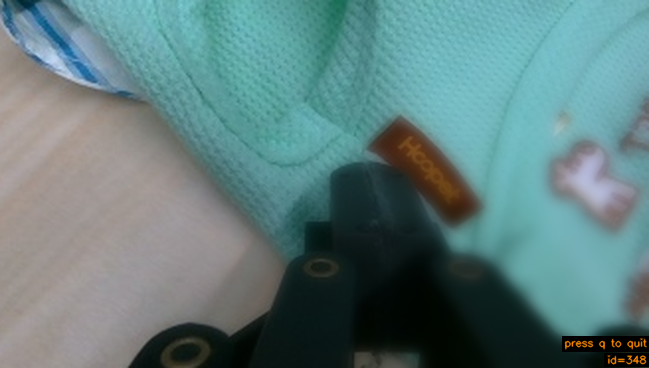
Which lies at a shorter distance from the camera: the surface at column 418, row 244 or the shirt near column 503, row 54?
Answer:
The nearer one is the surface at column 418, row 244.
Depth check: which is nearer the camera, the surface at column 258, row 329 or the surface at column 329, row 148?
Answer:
The surface at column 258, row 329 is the nearer one.
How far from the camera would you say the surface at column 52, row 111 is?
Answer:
Looks like 0.121 meters.
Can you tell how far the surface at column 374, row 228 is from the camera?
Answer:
It's 0.078 meters away.
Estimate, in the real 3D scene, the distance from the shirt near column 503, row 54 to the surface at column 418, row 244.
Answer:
The distance is about 0.067 meters.
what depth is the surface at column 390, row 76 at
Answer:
Maybe 0.100 meters.
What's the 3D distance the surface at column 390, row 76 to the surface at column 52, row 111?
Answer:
About 0.095 meters, straight-line.
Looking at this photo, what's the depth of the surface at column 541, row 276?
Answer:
About 0.093 meters from the camera.
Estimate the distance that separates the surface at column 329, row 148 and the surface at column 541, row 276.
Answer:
It comes to 0.054 meters.
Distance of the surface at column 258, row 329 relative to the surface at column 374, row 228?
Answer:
Approximately 0.026 meters.
